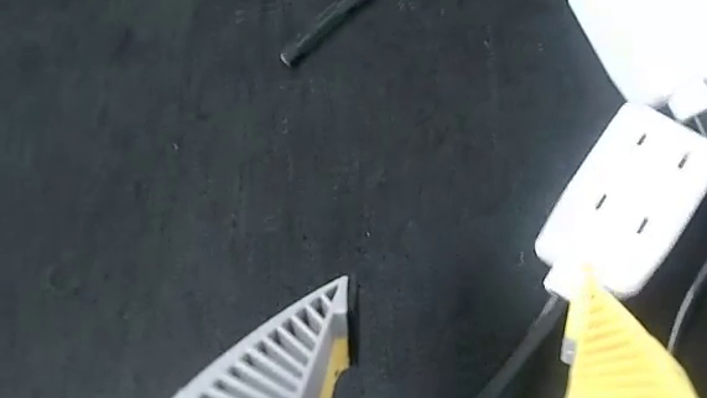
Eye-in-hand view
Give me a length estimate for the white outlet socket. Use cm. Around 5.8 centimetres
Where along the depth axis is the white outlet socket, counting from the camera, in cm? Around 15.1 centimetres
